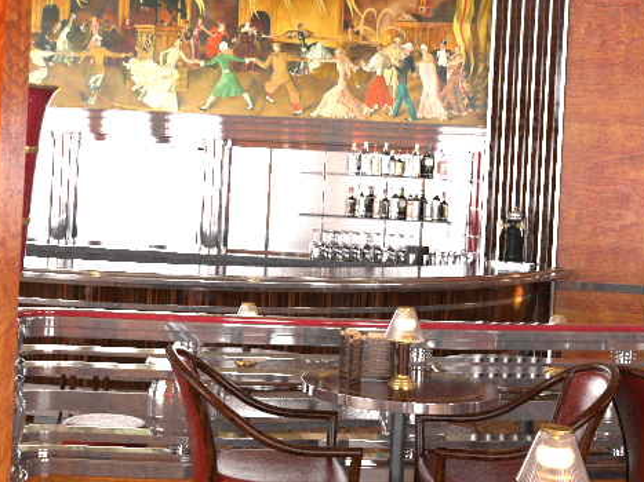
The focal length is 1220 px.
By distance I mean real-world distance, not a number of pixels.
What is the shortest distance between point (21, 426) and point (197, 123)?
7293 millimetres

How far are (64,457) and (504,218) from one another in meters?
7.11

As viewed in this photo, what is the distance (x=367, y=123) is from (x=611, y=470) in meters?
6.56

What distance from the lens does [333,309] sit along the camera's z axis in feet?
28.2

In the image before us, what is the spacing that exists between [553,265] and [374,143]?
1858mm

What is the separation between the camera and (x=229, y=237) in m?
11.2

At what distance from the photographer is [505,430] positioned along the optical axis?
29.1 ft

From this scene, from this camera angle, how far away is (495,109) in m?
10.8

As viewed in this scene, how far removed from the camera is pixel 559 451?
7.20 feet

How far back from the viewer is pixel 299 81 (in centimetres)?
1092

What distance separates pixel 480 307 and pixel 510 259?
43.3 inches

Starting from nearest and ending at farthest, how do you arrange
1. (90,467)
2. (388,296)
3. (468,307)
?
(90,467)
(388,296)
(468,307)

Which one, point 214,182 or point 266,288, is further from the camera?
point 214,182

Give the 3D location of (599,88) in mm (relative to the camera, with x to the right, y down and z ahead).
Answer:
(2341, -1298, 10532)

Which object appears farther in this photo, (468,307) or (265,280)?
(468,307)

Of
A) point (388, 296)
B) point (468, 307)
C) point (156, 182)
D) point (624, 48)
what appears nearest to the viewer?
point (388, 296)

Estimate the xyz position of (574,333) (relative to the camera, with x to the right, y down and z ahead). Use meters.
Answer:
(0.91, 0.33, 4.57)

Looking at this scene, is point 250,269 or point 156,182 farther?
point 156,182

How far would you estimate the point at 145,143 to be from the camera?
11221 millimetres

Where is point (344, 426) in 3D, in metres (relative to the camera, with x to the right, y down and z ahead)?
(0.15, 1.28, 8.61)

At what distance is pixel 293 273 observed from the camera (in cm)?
856

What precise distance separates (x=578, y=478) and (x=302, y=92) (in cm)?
893

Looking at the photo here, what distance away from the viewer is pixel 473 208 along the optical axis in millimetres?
10932
